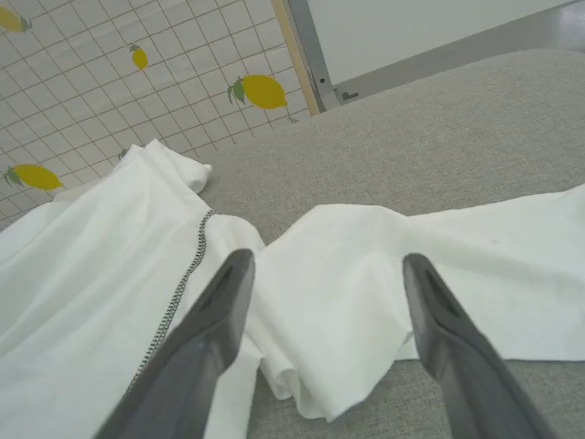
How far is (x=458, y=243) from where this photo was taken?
0.646 ft

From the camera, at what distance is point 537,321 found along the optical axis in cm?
16.6

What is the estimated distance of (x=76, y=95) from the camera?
2.704ft

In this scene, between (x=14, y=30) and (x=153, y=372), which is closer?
(x=153, y=372)

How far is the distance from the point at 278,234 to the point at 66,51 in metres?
0.754

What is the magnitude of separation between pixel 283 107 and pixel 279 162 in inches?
22.89

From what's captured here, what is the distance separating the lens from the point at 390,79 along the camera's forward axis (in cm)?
104.7

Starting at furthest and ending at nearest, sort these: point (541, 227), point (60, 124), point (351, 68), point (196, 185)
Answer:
1. point (351, 68)
2. point (60, 124)
3. point (196, 185)
4. point (541, 227)

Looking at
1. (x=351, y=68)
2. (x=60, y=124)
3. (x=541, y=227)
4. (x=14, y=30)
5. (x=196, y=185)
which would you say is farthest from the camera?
(x=351, y=68)

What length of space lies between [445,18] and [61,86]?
92.6 cm

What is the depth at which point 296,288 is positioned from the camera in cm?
19.0

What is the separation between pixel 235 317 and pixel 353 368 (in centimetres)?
9.4

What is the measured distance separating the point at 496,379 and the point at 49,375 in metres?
0.256

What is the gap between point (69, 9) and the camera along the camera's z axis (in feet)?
2.341

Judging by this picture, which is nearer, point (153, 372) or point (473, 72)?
point (153, 372)

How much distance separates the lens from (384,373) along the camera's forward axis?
0.161 m

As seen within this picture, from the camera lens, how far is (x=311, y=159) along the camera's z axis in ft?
1.034

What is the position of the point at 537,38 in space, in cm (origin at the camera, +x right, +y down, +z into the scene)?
(67.1, -49.6, 98.5)

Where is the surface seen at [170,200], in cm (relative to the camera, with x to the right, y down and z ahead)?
(-9.8, -1.5, 31.2)

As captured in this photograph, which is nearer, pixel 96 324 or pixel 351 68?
pixel 96 324

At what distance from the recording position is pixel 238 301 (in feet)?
0.298

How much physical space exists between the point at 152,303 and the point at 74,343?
0.054 metres

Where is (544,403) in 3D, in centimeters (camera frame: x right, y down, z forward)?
(10.2, 7.5, 14.3)
